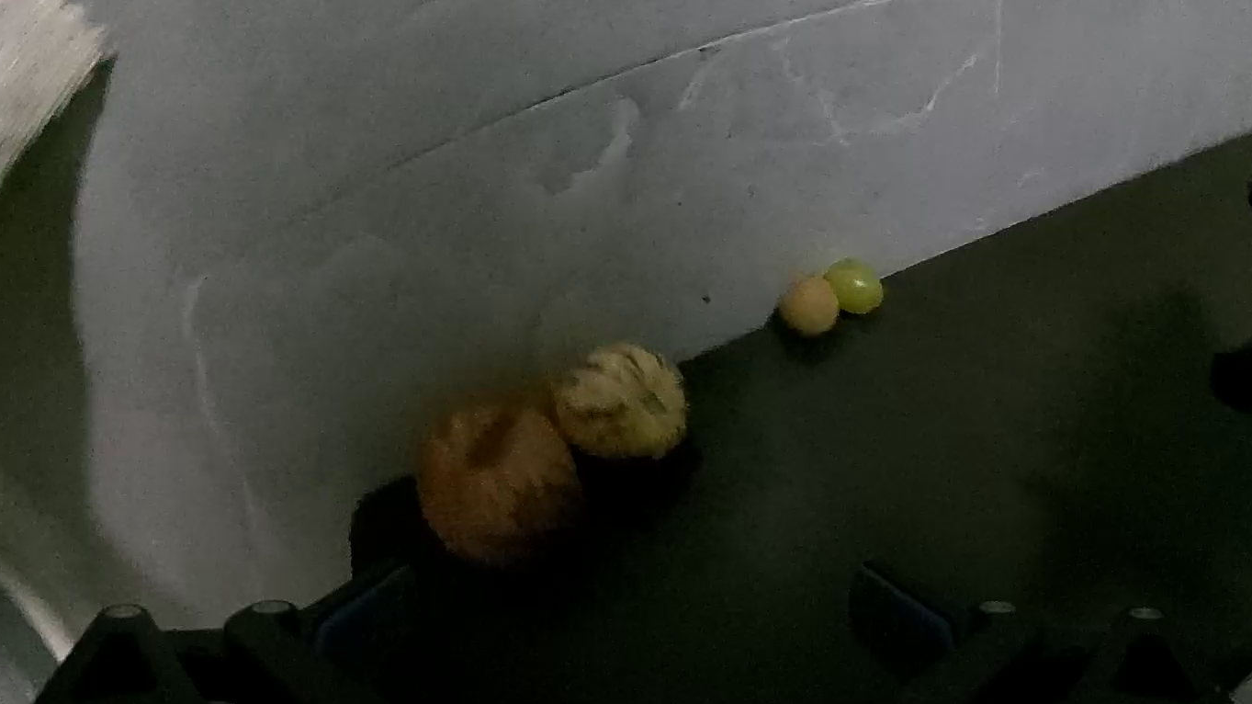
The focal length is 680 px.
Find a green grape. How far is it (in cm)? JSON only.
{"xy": [853, 280], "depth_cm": 30.1}
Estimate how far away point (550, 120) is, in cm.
22.6
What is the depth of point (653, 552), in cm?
25.9
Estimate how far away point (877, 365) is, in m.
0.29
